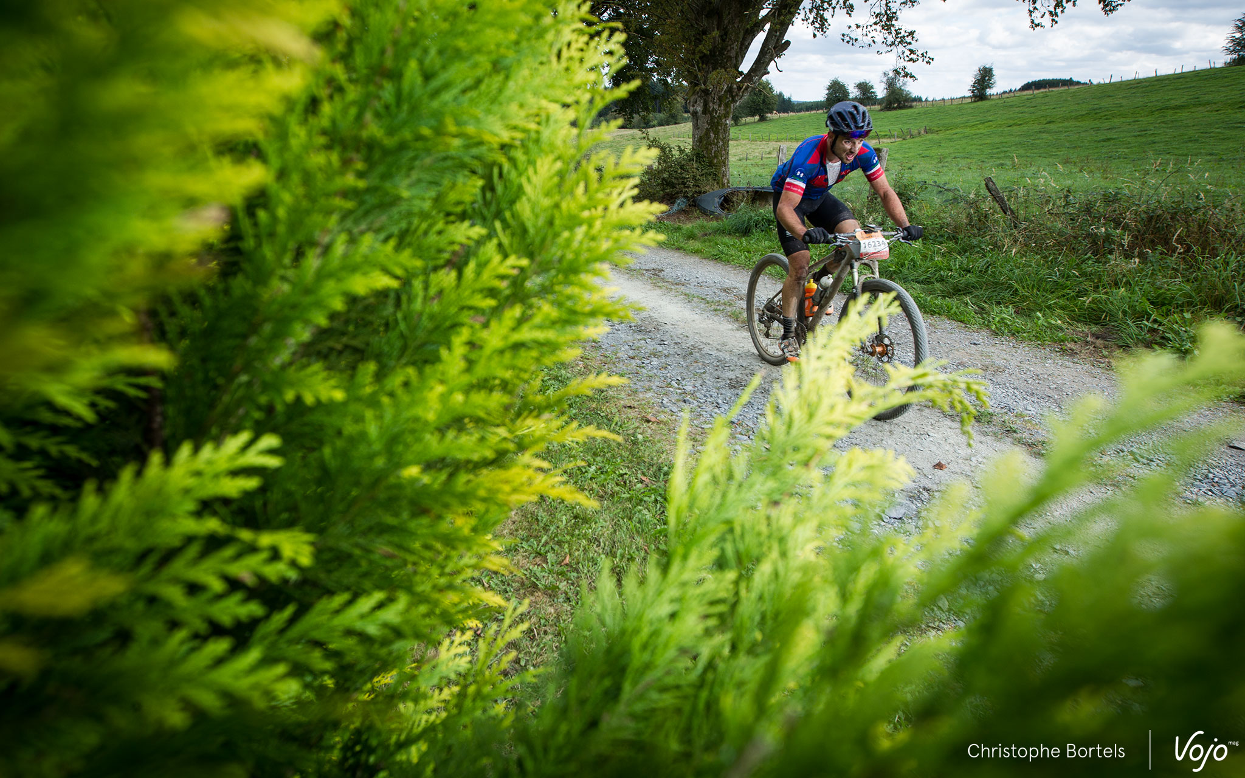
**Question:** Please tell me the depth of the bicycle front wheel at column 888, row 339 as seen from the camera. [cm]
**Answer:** Approx. 348.8cm

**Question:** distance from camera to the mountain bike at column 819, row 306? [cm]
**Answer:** Approx. 378.5cm

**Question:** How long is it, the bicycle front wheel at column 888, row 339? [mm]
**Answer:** Approx. 776mm

